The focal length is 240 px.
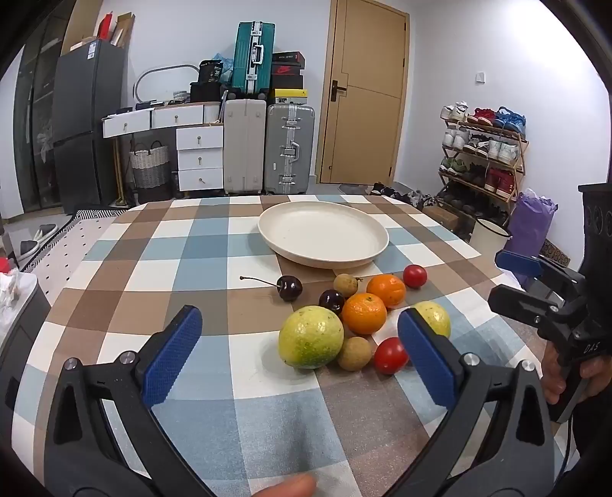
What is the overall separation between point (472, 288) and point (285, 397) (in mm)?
344

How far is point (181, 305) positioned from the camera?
248mm

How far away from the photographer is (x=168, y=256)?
1.092 ft

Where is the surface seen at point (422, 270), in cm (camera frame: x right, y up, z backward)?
(17.8, -4.4, -30.5)

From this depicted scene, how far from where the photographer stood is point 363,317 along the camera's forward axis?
0.222 m

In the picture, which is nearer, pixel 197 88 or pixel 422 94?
pixel 197 88

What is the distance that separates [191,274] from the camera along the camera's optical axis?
0.992 ft

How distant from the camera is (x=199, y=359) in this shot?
0.190 metres

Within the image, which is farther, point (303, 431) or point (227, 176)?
point (227, 176)

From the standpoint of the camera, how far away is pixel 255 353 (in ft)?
0.679

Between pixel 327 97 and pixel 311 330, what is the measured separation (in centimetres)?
266.3

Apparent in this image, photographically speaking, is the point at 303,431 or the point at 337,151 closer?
the point at 303,431

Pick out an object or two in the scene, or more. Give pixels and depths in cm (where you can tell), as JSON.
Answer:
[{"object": "cream plate", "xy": [323, 233], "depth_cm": 43.3}, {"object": "shoe rack", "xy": [484, 153], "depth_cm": 124.9}, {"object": "dark fridge", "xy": [86, 122]}, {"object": "checked tablecloth", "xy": [199, 245], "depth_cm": 37.2}]

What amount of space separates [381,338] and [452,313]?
0.127 meters

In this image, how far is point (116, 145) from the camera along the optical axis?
59.51 inches

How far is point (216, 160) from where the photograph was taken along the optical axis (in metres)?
1.778

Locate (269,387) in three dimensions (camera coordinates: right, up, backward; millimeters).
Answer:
(-26, -129, -176)

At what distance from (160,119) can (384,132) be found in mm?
2462
